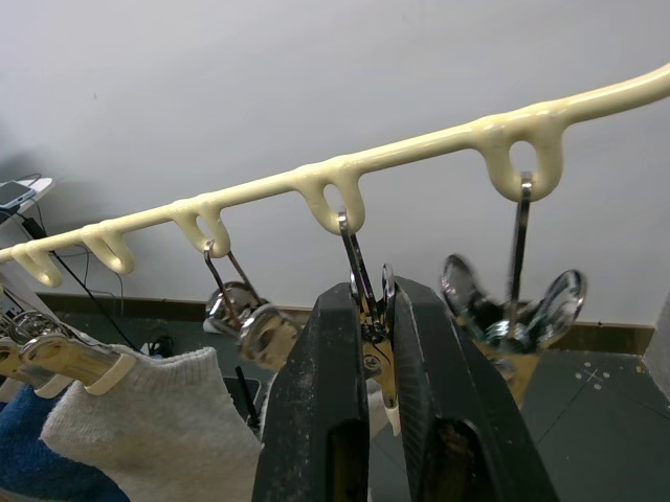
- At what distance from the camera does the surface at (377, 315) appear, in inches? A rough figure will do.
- 4 inches
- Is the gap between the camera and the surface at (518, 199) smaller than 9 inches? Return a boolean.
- true
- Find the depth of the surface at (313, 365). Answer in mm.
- 69 millimetres
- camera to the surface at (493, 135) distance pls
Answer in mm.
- 96 millimetres
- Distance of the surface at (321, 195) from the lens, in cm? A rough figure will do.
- 11 centimetres
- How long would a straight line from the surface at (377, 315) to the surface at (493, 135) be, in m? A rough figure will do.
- 0.05 metres
